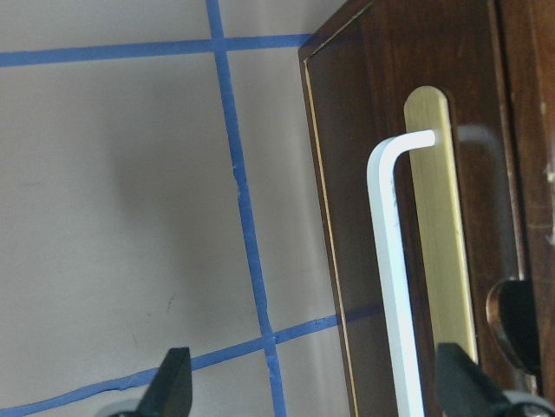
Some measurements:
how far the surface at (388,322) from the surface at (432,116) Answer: 0.099 meters.
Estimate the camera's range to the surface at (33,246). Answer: 0.281 meters.
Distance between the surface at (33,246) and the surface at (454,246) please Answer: 0.271 meters.
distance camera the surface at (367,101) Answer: 0.243 meters.
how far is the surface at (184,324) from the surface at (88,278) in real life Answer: 0.079 meters.
